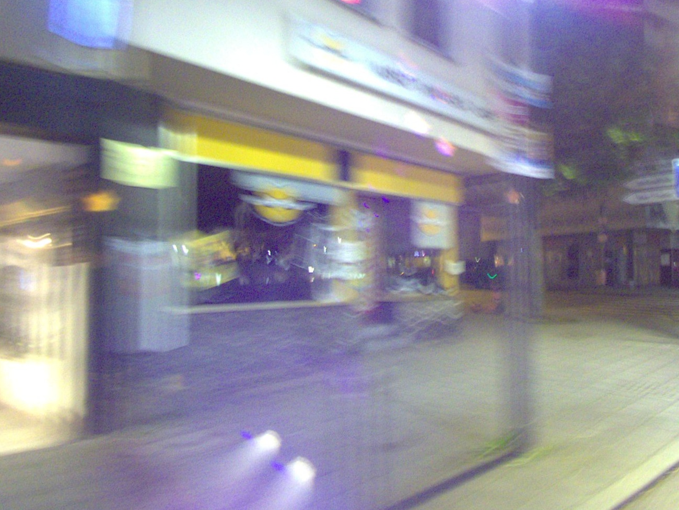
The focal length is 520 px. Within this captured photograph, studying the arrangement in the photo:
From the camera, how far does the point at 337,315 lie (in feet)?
26.1

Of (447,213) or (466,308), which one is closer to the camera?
(447,213)

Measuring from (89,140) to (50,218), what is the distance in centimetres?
102

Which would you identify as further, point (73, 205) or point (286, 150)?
point (286, 150)

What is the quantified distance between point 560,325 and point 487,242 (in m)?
33.3

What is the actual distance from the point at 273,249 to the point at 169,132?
7.70 metres

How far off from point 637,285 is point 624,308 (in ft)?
41.0

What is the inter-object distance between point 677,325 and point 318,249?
9.09 meters

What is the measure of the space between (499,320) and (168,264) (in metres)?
9.12

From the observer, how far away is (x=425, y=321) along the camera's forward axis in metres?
9.44

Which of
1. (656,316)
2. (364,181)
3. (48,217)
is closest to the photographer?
(48,217)

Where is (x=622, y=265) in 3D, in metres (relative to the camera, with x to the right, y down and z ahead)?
(16.76, 0.59, 30.47)

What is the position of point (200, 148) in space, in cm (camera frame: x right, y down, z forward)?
(-171, -127, 644)

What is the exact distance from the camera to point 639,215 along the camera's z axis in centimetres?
2603

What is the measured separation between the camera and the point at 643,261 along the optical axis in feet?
97.5

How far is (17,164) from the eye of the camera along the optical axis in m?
5.50

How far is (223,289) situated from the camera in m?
6.61

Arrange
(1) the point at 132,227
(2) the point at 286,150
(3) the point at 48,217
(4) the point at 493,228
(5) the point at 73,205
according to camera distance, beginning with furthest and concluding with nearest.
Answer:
1. (4) the point at 493,228
2. (2) the point at 286,150
3. (1) the point at 132,227
4. (3) the point at 48,217
5. (5) the point at 73,205

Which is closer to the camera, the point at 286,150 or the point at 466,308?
the point at 286,150

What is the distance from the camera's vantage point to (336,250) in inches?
320

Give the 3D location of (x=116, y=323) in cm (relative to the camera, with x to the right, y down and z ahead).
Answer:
(-196, 58, 456)

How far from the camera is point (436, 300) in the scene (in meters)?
9.70

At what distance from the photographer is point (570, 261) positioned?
32.4 metres
